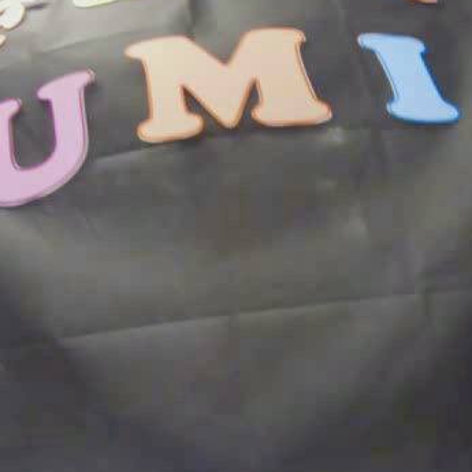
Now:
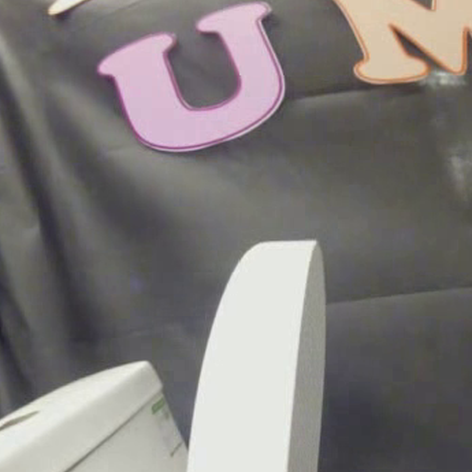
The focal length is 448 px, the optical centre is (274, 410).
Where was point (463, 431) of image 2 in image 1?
[218, 447]
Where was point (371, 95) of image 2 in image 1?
[155, 151]
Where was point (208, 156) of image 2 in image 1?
[24, 210]
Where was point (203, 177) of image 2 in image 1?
[18, 227]
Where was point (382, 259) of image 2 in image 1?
[142, 293]
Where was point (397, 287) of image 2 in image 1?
[153, 318]
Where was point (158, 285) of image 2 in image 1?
out of view
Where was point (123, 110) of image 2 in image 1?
out of view
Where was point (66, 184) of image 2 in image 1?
out of view
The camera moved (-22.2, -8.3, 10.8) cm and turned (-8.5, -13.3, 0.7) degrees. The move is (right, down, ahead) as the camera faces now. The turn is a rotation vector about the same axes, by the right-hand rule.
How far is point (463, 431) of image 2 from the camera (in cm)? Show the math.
In image 1: (218, 447)
Lens distortion: too large to triangulate
Depth ≈ 68.8 cm
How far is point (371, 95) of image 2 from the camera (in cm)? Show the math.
In image 1: (155, 151)
Lens distortion: too large to triangulate
Depth ≈ 51.2 cm
